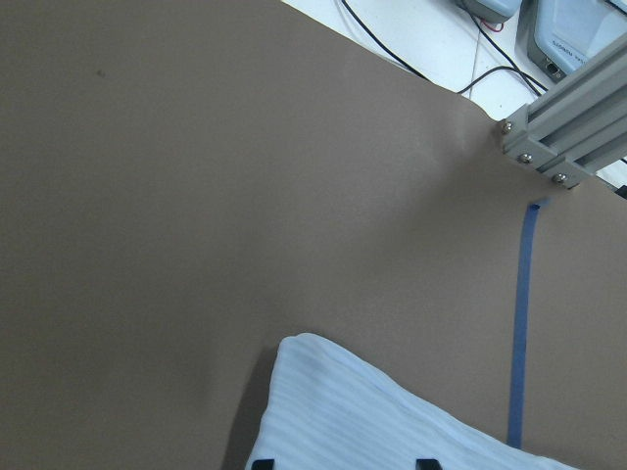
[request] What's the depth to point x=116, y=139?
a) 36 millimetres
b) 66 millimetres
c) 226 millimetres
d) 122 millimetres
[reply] c
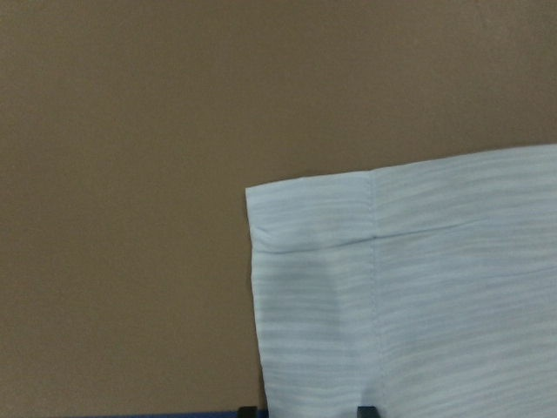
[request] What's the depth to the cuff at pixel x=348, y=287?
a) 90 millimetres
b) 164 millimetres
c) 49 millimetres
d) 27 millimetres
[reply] b
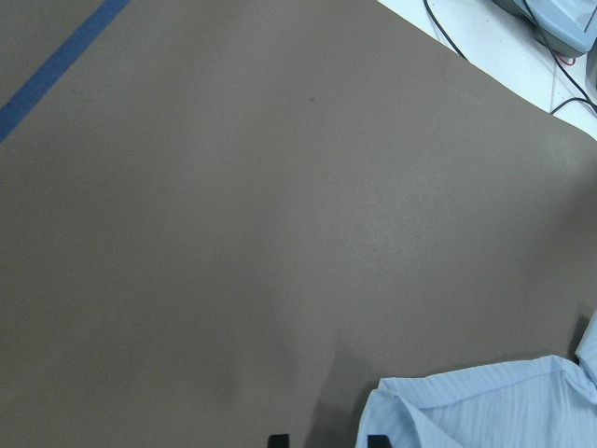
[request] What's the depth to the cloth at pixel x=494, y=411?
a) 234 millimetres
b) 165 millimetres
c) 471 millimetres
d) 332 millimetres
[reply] a
